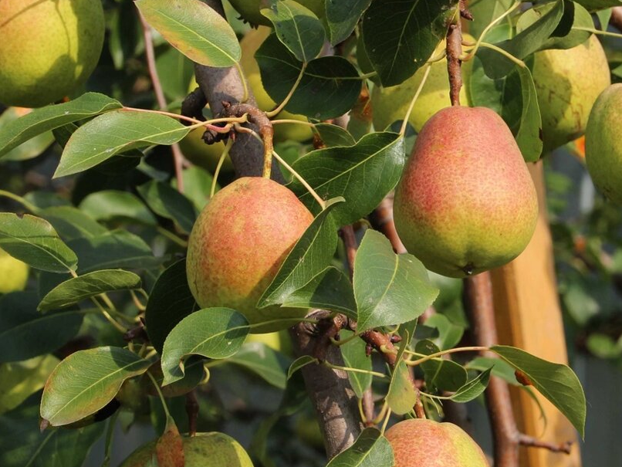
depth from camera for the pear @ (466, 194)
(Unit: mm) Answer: Maybe 770 mm.
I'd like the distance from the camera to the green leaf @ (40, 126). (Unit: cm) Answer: Somewhere near 75.6 cm.
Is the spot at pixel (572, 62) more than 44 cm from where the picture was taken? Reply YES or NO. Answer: YES.
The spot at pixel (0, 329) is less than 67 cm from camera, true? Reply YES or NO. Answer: NO.
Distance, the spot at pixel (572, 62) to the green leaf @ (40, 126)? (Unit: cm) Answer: That's roughly 35.5 cm.
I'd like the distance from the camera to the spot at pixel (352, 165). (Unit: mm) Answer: It's roughly 795 mm from the lens.
